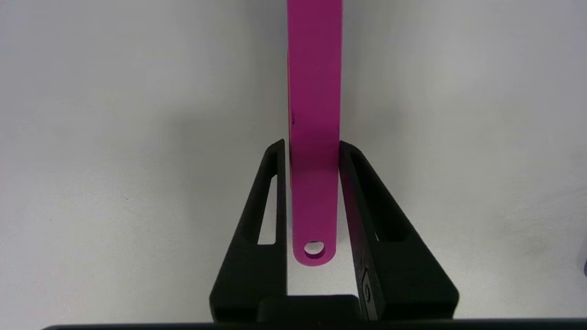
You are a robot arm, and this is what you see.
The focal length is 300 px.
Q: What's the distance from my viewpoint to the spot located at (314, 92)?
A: Roughly 10.8 centimeters.
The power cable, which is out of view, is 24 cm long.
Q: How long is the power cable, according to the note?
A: 24 cm
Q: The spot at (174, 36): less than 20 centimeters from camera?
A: Yes.
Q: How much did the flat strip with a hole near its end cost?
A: The photo can't show what the strip cost, so I can't tell.
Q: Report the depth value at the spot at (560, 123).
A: Roughly 14.6 centimeters.
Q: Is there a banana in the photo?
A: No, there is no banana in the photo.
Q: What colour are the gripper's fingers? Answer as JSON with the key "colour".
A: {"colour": "black"}
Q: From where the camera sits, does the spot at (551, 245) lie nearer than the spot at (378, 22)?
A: No.
